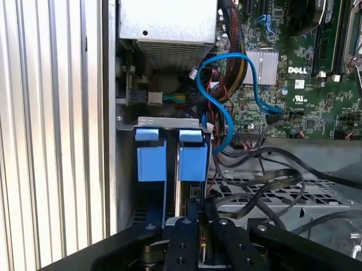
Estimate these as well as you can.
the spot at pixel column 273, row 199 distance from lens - 25.5 cm.
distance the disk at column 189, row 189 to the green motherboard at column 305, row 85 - 23.3 cm.
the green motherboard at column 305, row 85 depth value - 30.1 cm.
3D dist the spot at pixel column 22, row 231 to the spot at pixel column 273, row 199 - 35.2 cm.
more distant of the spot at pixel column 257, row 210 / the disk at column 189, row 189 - The spot at pixel column 257, row 210.
